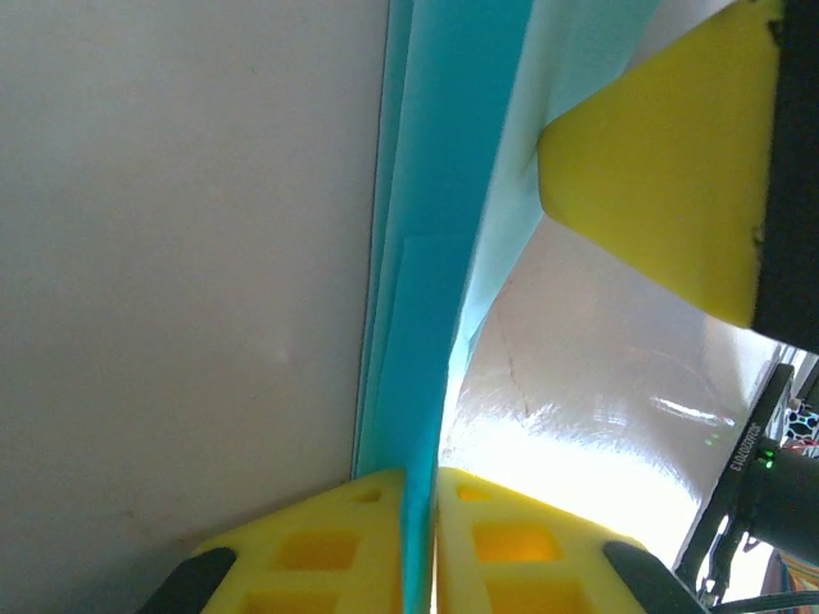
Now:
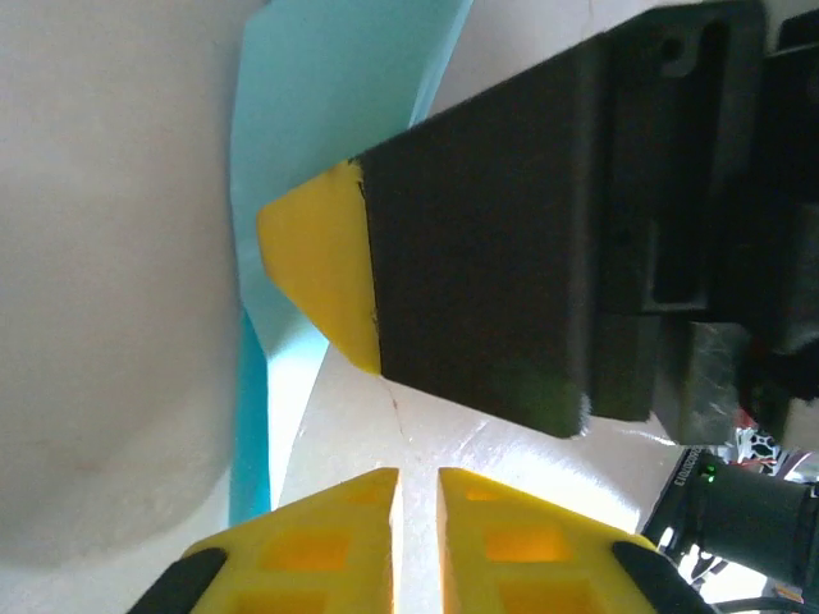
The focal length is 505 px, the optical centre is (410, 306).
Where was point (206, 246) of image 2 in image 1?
[354, 209]
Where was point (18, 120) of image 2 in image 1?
out of view
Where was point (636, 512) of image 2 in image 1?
[698, 498]
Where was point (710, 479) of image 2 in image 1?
[768, 464]
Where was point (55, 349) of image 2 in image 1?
[154, 371]
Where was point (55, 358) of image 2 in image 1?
[154, 384]
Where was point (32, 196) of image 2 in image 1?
[123, 120]
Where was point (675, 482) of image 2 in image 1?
[731, 467]
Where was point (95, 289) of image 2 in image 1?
[210, 276]
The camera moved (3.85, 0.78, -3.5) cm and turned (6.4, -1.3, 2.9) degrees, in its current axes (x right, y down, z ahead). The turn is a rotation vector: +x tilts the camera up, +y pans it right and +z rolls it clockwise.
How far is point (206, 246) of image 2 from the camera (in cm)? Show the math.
Same point in image 1: (354, 209)
Lens distortion: small
Corrected for the turn = (354, 209) rotated by (-6.4, 1.3, -2.9) degrees = (363, 269)
Disparity in x = 363 - 206 = 157 px
Pixels from centre = 363 - 410 = -47 px
Depth = (focal length · move right - pixels from centre · move ahead) / disparity = (505 · 3.85 - (-47) · (-3.5)) / 157 = (1944.25 - 164.5) / 157 = 1779.75 / 157 = 11.3 cm
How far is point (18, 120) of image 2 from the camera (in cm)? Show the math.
Same point in image 1: out of view, so can't triangulate
Estimated depth ≈ 8.8 cm
